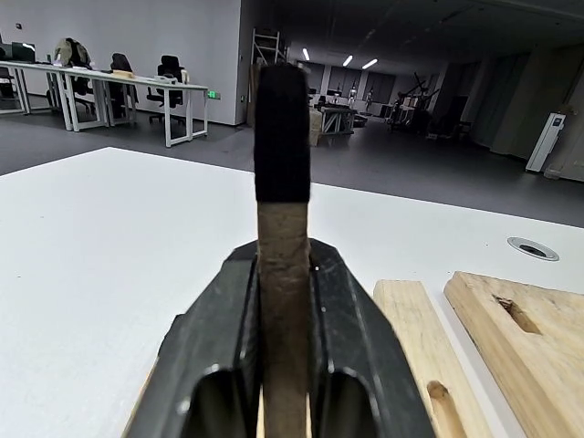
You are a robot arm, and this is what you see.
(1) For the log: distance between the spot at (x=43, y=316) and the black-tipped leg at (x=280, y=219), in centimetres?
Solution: 23.7 cm.
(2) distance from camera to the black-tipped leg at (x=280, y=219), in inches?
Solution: 2.6 in.
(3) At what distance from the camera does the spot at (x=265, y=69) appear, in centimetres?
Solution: 6.9 cm.
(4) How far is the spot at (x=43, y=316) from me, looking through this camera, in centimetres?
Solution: 20.5 cm.
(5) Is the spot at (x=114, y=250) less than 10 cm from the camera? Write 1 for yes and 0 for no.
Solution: 0
